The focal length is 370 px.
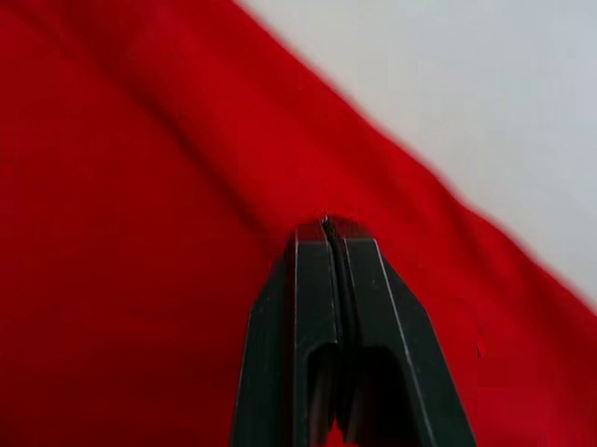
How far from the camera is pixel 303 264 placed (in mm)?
68

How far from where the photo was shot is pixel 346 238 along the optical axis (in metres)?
0.074

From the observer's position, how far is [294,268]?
0.222ft

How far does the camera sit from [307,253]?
0.071 meters

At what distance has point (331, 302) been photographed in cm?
6.1

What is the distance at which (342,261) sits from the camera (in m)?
0.070

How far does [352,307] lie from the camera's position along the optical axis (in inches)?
2.38

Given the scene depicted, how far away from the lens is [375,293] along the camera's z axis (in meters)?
0.062

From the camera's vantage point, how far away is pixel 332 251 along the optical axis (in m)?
0.073
